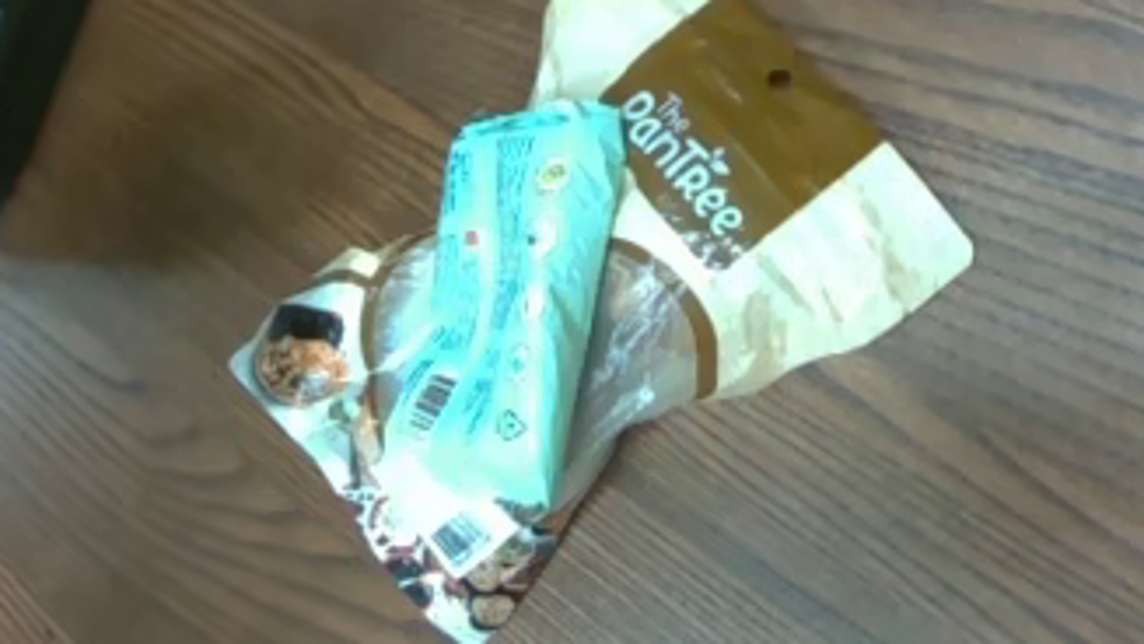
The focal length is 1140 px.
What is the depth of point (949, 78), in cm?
34.3
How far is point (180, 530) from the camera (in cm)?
47.5
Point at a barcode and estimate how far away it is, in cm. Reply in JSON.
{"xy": [435, 393], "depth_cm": 36.8}
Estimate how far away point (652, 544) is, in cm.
38.0
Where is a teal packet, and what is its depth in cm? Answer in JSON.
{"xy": [537, 166], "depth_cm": 34.1}
